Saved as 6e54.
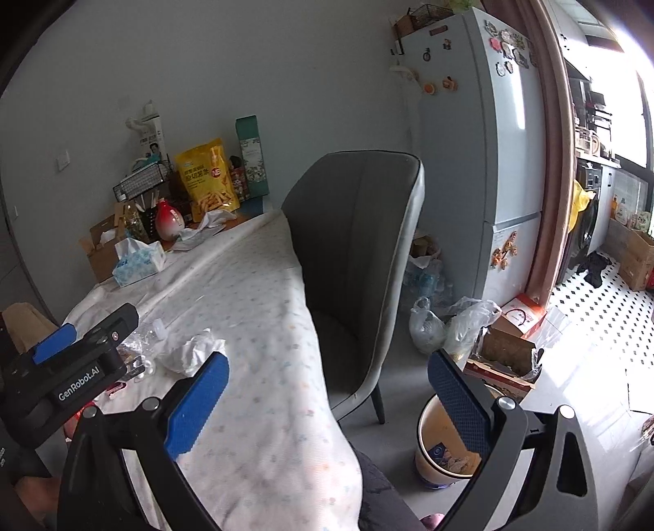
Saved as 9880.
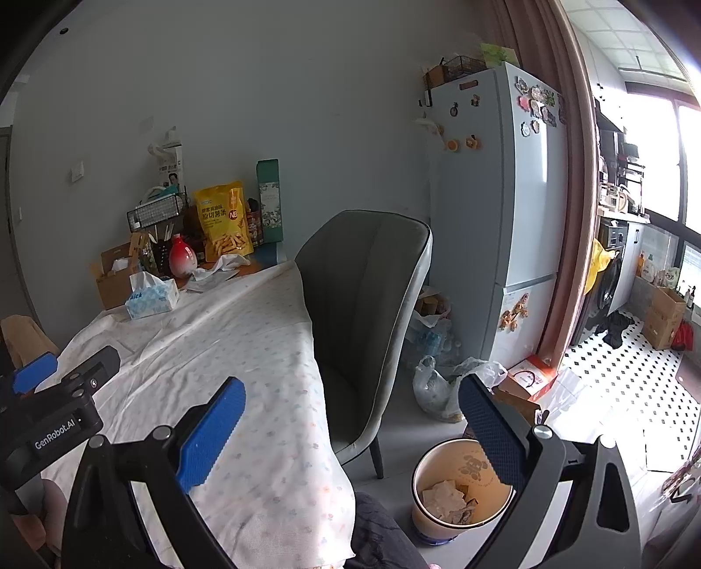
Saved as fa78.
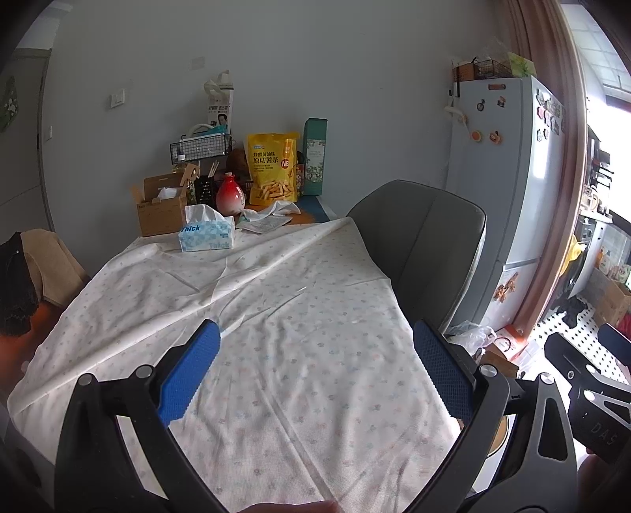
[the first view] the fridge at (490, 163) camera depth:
68.6 cm
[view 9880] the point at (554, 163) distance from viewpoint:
75.8 cm
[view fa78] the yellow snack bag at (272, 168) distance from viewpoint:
88.0 cm
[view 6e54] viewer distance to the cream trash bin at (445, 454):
54.3 cm
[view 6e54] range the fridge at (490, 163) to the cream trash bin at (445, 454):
96.9 cm
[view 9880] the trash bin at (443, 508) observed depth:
55.7 cm
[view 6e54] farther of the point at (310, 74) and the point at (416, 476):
the point at (310, 74)
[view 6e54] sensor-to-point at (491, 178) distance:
71.4 cm
